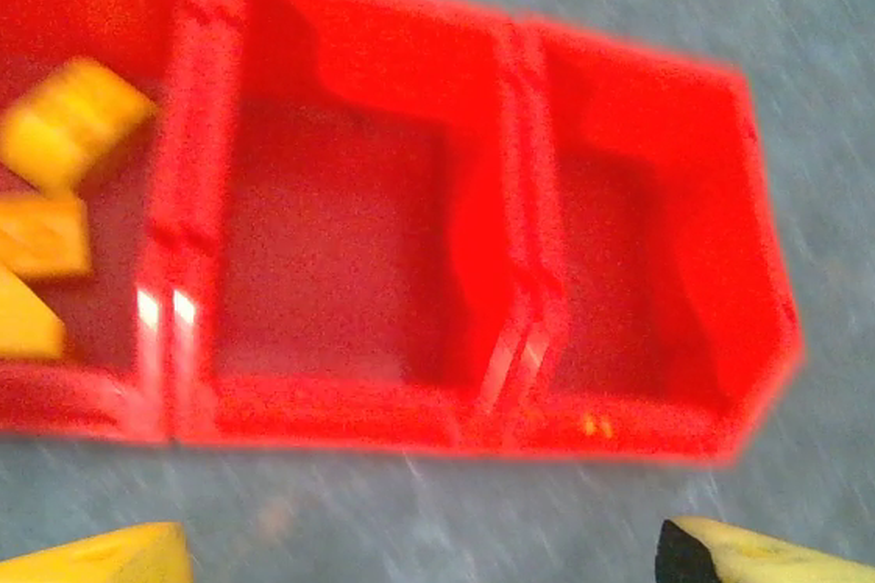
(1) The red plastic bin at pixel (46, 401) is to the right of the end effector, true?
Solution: No.
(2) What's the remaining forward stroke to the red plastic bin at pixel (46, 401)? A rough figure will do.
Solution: 0.10 metres.
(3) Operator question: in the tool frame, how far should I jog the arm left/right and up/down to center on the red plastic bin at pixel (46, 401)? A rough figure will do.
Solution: Left: 0.12 metres, down: 0.04 metres.
